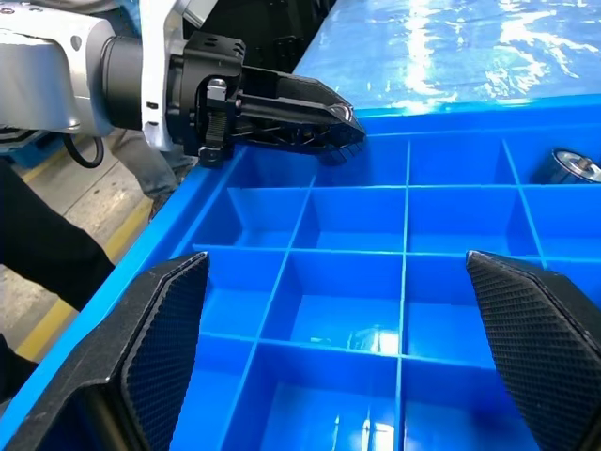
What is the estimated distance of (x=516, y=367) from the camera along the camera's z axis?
81 mm

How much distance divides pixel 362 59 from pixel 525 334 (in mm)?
452

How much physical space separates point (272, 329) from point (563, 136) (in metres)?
0.18

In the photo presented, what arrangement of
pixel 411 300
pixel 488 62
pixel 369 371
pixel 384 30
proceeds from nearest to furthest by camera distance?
pixel 369 371 < pixel 411 300 < pixel 488 62 < pixel 384 30

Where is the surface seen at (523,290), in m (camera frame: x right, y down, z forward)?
(0.048, 0.013, 0.078)

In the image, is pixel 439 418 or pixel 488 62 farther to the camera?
pixel 488 62

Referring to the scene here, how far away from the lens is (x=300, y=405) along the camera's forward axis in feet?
0.51

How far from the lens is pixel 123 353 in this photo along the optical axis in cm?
6.0

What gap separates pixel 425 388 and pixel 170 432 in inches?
3.85

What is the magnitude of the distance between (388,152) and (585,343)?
0.17 meters

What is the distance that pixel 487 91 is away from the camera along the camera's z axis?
1.103 ft

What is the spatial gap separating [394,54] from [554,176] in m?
0.32

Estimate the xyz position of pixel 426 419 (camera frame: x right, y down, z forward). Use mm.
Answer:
(50, 73, 141)

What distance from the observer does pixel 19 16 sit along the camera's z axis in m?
0.16

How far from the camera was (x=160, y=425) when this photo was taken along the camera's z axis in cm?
6.8

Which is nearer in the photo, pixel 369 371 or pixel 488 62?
pixel 369 371

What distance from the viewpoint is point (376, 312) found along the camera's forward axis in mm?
182

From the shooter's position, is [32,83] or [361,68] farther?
[361,68]

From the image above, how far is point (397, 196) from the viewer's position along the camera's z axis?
0.19 metres

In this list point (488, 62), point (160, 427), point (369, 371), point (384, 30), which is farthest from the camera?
point (384, 30)

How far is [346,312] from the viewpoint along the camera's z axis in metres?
0.18

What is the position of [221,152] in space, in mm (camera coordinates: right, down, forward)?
(-37, -38, 187)

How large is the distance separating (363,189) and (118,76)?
0.13 meters
